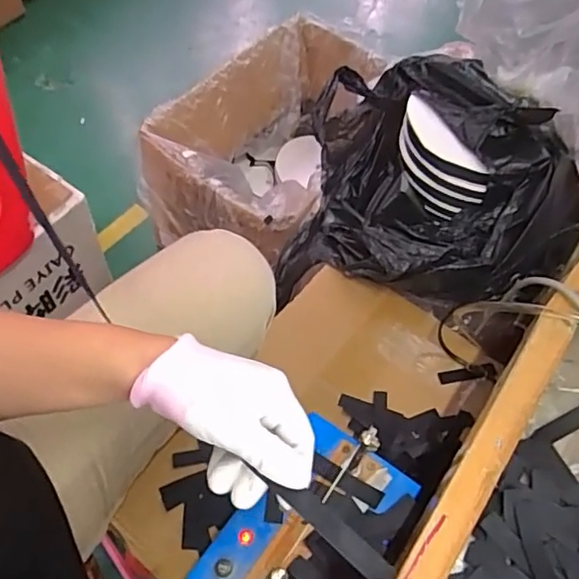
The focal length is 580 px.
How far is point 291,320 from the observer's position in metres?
0.704

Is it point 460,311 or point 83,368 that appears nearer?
point 83,368

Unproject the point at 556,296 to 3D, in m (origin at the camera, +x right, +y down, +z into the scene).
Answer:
(0.223, 0.007, 0.489)

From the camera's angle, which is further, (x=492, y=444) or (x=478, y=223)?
(x=478, y=223)

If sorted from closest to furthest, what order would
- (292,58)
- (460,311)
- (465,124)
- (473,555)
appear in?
(473,555), (460,311), (465,124), (292,58)

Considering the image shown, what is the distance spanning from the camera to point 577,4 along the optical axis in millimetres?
552

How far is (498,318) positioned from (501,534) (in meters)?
0.381

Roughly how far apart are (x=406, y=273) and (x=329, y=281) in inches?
3.89

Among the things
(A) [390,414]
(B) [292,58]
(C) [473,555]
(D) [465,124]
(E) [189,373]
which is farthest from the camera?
(B) [292,58]

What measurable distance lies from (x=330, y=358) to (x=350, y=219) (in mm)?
199

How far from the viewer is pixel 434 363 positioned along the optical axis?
2.270 feet

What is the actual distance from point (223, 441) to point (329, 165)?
606 millimetres

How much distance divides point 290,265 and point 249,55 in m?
0.587

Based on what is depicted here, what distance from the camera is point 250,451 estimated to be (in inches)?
13.62

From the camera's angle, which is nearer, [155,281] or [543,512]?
[543,512]

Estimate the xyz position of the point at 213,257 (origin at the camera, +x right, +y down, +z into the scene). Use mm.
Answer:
(-76, -30, 583)

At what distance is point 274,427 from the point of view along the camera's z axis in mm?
362

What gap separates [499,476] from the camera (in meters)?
0.414

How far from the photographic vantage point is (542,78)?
732 mm

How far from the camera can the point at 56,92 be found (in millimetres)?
1629

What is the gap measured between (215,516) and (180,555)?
1.96 inches

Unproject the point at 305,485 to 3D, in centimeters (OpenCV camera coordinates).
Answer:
(1.0, 12.3, 35.3)

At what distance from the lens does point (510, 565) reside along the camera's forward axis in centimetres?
39.0
